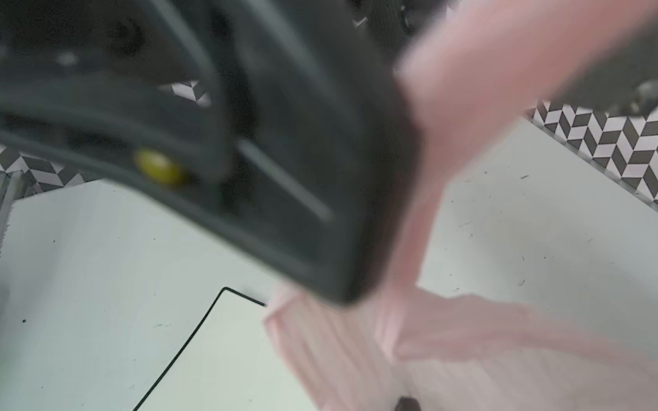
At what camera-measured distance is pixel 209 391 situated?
0.341m

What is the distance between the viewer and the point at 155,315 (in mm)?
402

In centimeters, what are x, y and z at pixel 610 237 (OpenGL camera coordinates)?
(31.6, -3.3, -43.3)

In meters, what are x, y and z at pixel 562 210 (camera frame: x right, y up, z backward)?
(0.284, -0.006, -0.472)

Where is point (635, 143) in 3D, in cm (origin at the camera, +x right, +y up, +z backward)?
(37.8, 7.3, -46.8)

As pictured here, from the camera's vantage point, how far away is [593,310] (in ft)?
1.202

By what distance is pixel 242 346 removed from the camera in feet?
1.207

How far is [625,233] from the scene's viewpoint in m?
0.435

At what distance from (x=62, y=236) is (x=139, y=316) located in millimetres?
167

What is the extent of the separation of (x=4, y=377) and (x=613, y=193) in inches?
25.76

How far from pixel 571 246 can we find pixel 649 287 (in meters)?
0.077

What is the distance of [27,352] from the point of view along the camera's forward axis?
1.269 ft

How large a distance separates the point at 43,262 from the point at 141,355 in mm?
177

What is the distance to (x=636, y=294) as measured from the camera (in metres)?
0.375

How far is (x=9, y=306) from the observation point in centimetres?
42.6

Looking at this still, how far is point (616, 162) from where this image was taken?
19.60 inches
